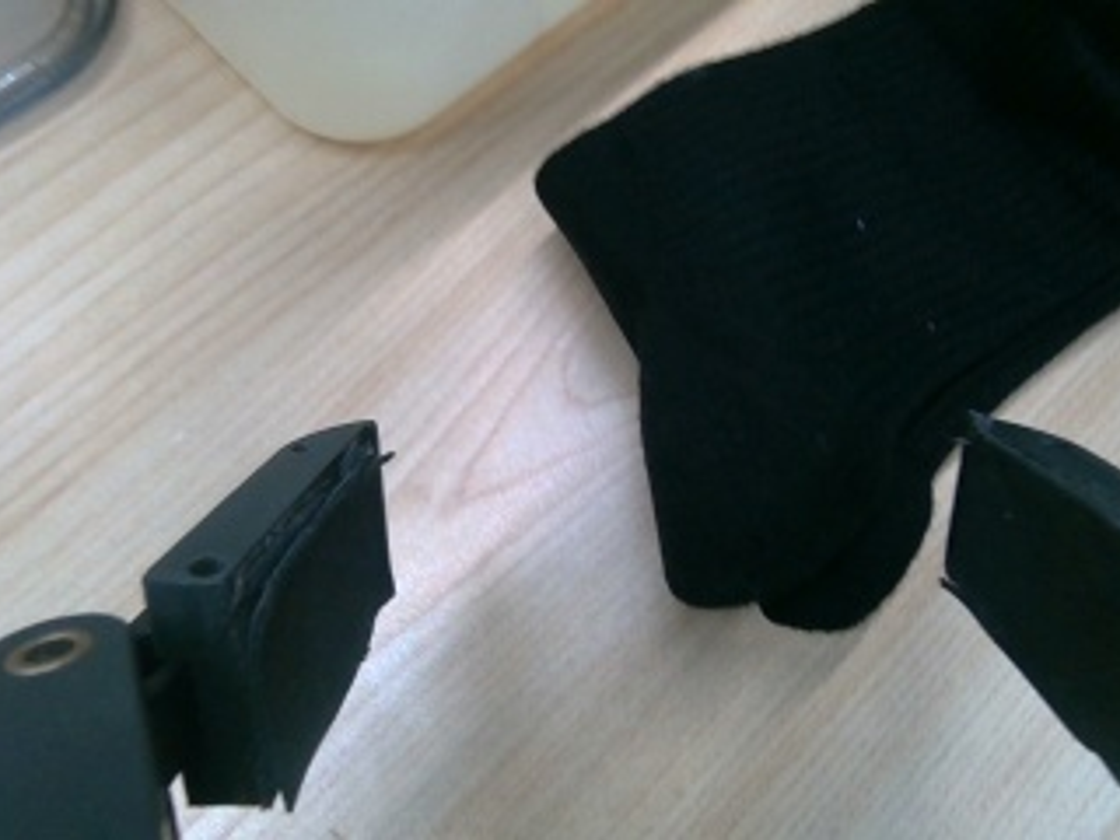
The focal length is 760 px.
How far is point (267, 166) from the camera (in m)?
0.172
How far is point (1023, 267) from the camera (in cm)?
14.9
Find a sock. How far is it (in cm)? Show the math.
Pixel: (897, 299)
Endpoints: (700, 68), (1020, 382)
Span in the image = √((1020 - 700)² + (382 - 68)²) = 448 px
Real span ≈ 8.6 cm
Distance from the camera = focal length × real span / span in the image = 760 × 8.6 / 448 = 14.6 cm
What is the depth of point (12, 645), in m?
0.063
